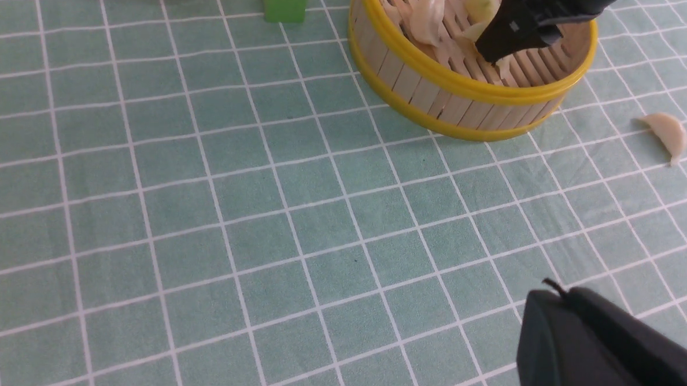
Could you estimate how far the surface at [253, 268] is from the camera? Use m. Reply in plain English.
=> The camera depth at the surface at [253, 268] is 0.365 m.
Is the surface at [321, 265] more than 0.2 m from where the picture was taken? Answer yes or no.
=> yes
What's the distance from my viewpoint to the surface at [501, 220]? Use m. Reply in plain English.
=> The depth of the surface at [501, 220] is 0.435 m.
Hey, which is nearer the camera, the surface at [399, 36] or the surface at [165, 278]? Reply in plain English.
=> Checking the surface at [399, 36] against the surface at [165, 278], the one with less depth is the surface at [165, 278].
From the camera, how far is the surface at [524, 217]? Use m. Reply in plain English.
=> In camera coordinates, the surface at [524, 217] has a depth of 0.442 m.
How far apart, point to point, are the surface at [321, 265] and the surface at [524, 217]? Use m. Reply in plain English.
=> The direct distance between the surface at [321, 265] and the surface at [524, 217] works out to 0.185 m.
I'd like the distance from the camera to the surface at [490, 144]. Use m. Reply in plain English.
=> The surface at [490, 144] lies at roughly 0.473 m from the camera.
